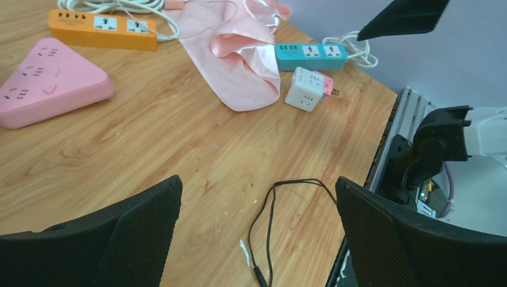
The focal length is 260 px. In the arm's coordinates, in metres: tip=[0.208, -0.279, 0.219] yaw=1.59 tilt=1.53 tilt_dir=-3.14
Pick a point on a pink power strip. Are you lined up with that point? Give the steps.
Pink power strip: pixel (57, 83)
Spot straight below the gripper: (210, 262)
Gap right in the picture: about -0.231 m
Gap up in the picture: about 0.188 m
Picture right, in the arm's axes = (cos(yaw), sin(yaw)) = (cos(1.59), sin(1.59)) = (-0.019, 1.000)
Picture up, in the arm's axes = (-sin(yaw), cos(yaw)) = (-1.000, -0.019)
Move = gap right * picture right + gap up * picture up = -0.231 * (-0.019, 1.000) + 0.188 * (-1.000, -0.019) = (-0.184, -0.235) m
Target = tip + move = (0.208, -0.279) + (-0.184, -0.235) = (0.024, -0.514) m
Distance to move = sqrt((-0.184)^2 + (-0.235)^2) = 0.298 m
Lined up (within 0.02 m)? 0.298 >= 0.02, so no
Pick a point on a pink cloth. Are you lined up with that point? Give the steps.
Pink cloth: pixel (231, 50)
Spot straight below the gripper: (210, 262)
Gap right in the picture: about -0.012 m, after correcting for the viewing angle (in raw pixels, the point is right of the landing spot)
Gap up in the picture: about 0.380 m
Picture right, in the arm's axes = (cos(yaw), sin(yaw)) = (cos(1.59), sin(1.59)) = (-0.019, 1.000)
Picture up, in the arm's axes = (-sin(yaw), cos(yaw)) = (-1.000, -0.019)
Move = gap right * picture right + gap up * picture up = -0.012 * (-0.019, 1.000) + 0.380 * (-1.000, -0.019) = (-0.380, -0.019) m
Target = tip + move = (0.208, -0.279) + (-0.380, -0.019) = (-0.172, -0.298) m
Distance to move = sqrt((-0.380)^2 + (-0.019)^2) = 0.380 m
Lined up (within 0.02 m)? 0.380 >= 0.02, so no
